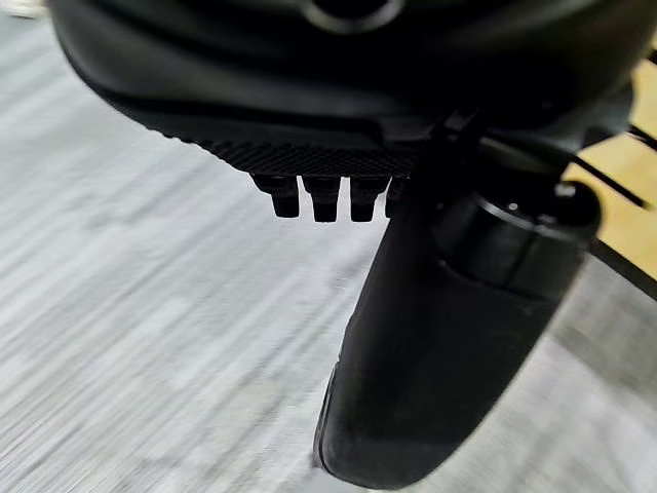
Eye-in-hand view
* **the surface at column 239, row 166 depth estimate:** 8.5 centimetres
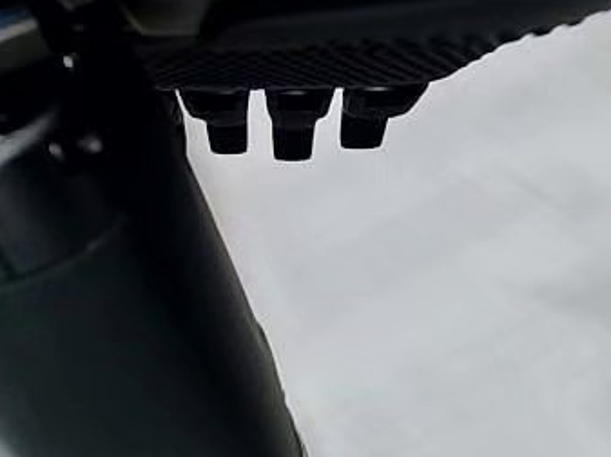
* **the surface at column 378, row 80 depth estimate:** 8.7 centimetres
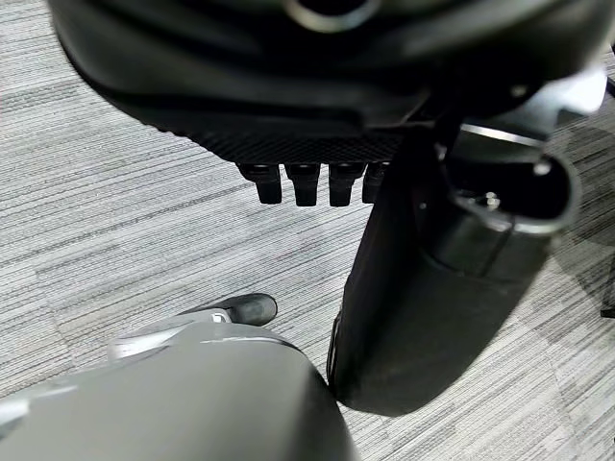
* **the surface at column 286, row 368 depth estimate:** 11.6 centimetres
